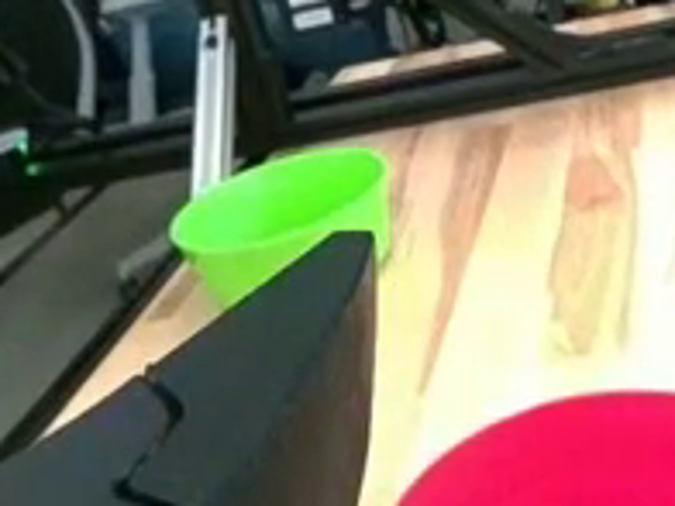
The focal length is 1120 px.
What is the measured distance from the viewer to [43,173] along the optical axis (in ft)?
3.061

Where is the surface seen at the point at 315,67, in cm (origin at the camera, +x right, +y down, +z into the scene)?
(-1.7, -15.8, 95.1)

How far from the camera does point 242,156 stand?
0.848 metres

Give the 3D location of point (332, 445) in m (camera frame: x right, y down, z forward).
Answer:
(0.000, 0.014, 0.088)

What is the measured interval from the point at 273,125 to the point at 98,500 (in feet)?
2.587

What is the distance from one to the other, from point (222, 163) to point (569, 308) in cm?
34.6

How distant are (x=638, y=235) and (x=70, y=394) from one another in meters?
0.290

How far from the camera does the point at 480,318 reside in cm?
52.6

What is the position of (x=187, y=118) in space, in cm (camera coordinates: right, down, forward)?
(-11.7, -10.9, 91.3)

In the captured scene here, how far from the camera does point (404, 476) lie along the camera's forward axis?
1.429 feet

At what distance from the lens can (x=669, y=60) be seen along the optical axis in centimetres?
73.4

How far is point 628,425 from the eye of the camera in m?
0.350

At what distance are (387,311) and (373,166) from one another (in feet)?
0.316

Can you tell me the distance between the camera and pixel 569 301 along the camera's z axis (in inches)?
20.15

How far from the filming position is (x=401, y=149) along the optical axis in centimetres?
77.3

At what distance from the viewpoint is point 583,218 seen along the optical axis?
0.586m

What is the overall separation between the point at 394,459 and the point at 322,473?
0.367 meters

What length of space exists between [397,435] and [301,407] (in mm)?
389
